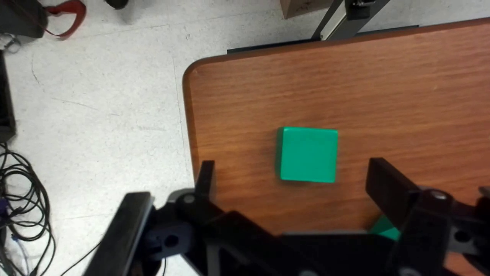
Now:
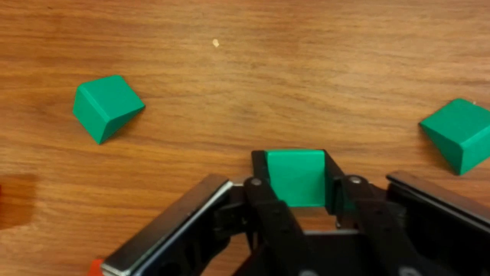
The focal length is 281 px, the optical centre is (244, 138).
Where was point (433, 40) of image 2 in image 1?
out of view
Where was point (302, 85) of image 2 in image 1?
out of view
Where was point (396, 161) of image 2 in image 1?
out of view
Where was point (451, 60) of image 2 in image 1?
out of view
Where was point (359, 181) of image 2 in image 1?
on the gripper
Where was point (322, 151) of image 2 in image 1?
moved
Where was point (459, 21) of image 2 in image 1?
out of view
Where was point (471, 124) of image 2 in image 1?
out of view
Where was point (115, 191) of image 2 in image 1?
out of view
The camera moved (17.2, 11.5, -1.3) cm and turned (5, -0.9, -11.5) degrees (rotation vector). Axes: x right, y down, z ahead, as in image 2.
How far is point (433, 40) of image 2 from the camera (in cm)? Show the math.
In image 1: out of view, so can't triangulate
Depth ≈ 18.4 cm
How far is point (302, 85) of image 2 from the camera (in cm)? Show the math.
In image 1: out of view, so can't triangulate
Depth ≈ 18.6 cm
